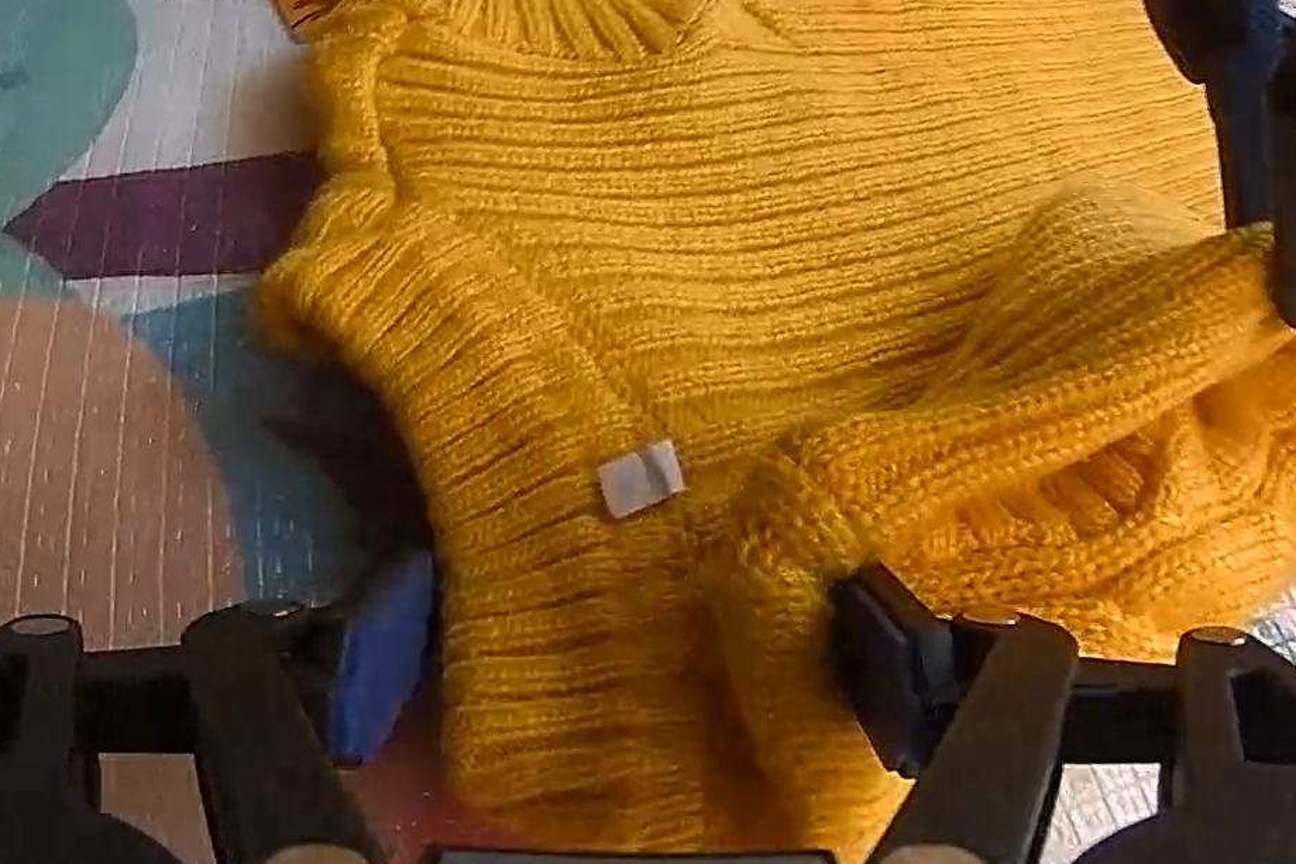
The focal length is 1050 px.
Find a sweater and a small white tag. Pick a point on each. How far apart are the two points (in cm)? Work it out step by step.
Sweater: pixel (710, 203), depth ≈ 23.4 cm
Small white tag: pixel (642, 481), depth ≈ 16.1 cm
Difference in the image plane ≈ 5.4 cm
Depth difference = 23.4 - 16.1 = 7.3 cm
Total distance = √(difference in the image plane² + depth difference²) = √(5.4² + 7.3²) = 9.1 cm
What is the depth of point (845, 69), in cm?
28.2
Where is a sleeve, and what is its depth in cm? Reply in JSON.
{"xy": [1104, 330], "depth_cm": 16.2}
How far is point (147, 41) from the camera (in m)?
0.270
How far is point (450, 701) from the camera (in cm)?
14.6
